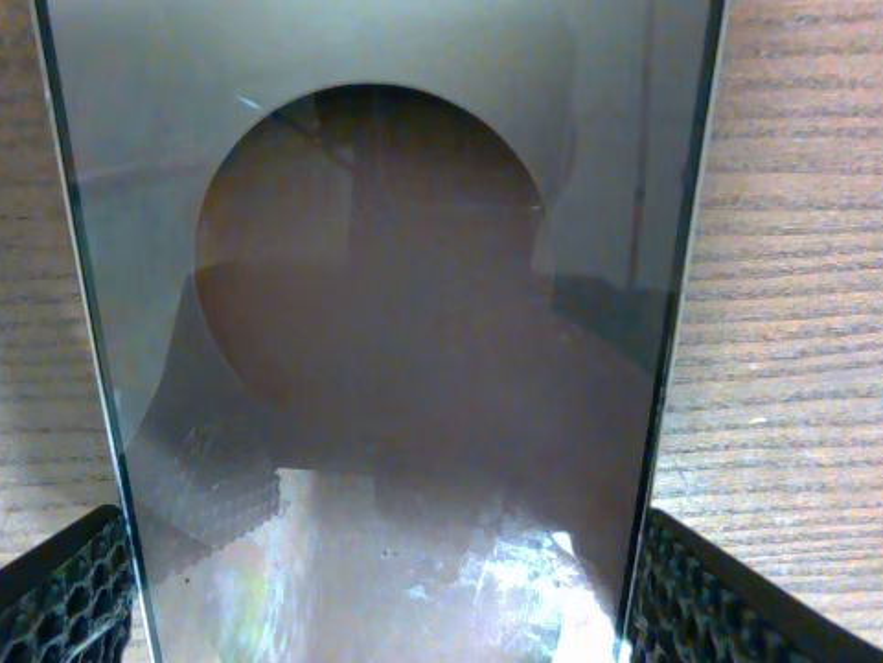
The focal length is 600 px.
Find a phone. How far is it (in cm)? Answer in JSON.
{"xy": [383, 181], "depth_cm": 8.0}
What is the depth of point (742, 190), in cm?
8.9
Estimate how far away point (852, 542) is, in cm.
11.5
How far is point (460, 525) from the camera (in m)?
0.10
